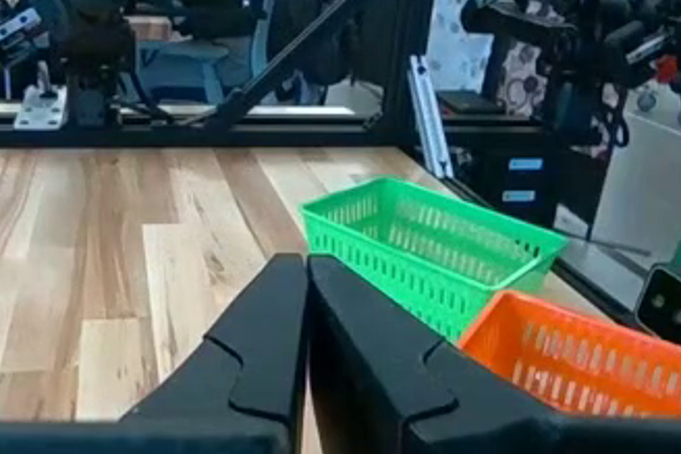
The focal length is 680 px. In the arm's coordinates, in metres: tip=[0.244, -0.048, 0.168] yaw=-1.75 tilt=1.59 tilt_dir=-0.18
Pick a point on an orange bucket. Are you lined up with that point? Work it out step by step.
Orange bucket: at (598, 370)
Where the gripper would land if it went straight down: below the image
Offset right in the image ≈ 0.180 m
Offset up in the image ≈ 0.204 m
Image right, in the arm's axes = (cos(yaw), sin(yaw)) = (cos(-1.75), sin(-1.75)) = (-0.178, -0.984)
Image up, in the arm's axes = (-sin(yaw), cos(yaw)) = (0.984, -0.178)
Move = offset right * image right + offset up * image up = 0.180 * (-0.178, -0.984) + 0.204 * (0.984, -0.178) = (0.169, -0.213) m
New position = tip + move = (0.244, -0.048) + (0.169, -0.213) = (0.413, -0.261) m
Distance to move = sqrt(0.169^2 + (-0.213)^2) = 0.272 m
Lined up (within 0.02 m)? 0.272 >= 0.02, so no
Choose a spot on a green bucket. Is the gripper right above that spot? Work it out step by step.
Green bucket: at (418, 266)
Where the gripper would land if it went straight down: below the image
Offset right in the image ≈ 0.100 m
Offset up in the image ≈ 0.283 m
Image right, in the arm's axes = (cos(yaw), sin(yaw)) = (cos(-1.75), sin(-1.75)) = (-0.178, -0.984)
Image up, in the arm's axes = (-sin(yaw), cos(yaw)) = (0.984, -0.178)
Move = offset right * image right + offset up * image up = 0.100 * (-0.178, -0.984) + 0.283 * (0.984, -0.178) = (0.261, -0.149) m
New position = tip + move = (0.244, -0.048) + (0.261, -0.149) = (0.505, -0.197) m
Distance to move = sqrt(0.261^2 + (-0.149)^2) = 0.301 m
Lined up (within 0.02 m)? 0.301 >= 0.02, so no
